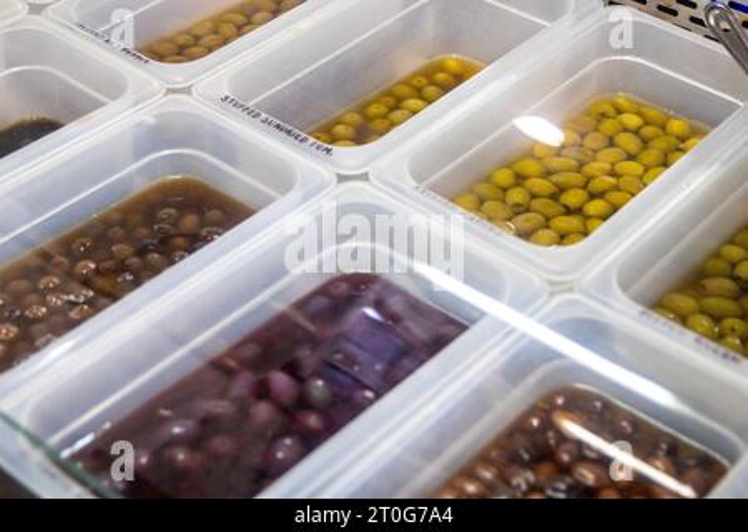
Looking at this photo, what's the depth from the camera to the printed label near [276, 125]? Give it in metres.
The camera is 1.51 m from the printed label near [276, 125].
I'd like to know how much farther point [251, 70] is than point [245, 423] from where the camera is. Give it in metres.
Close to 0.32 m.
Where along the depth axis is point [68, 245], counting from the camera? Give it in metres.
1.47 m or so.
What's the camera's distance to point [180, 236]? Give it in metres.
Around 1.46 m.
